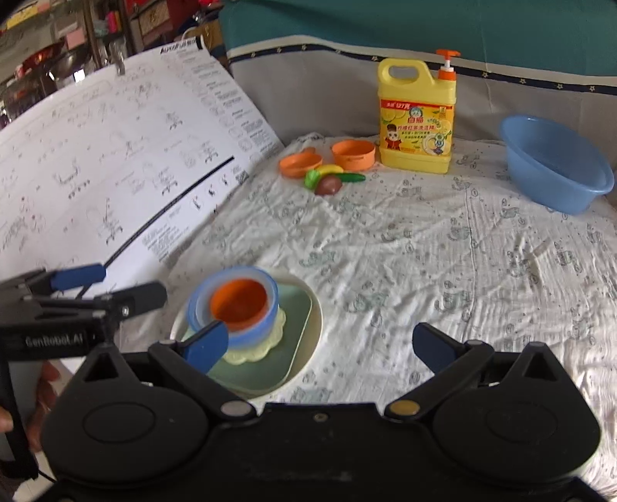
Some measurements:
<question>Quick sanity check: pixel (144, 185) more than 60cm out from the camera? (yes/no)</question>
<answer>no</answer>
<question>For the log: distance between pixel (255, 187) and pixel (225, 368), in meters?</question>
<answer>0.395m</answer>
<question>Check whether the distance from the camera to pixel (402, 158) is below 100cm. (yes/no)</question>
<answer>yes</answer>
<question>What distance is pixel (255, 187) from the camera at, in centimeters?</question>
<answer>57.3cm</answer>
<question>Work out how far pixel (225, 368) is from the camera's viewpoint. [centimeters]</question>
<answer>27.9cm</answer>
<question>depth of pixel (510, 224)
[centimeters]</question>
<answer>39.6cm</answer>
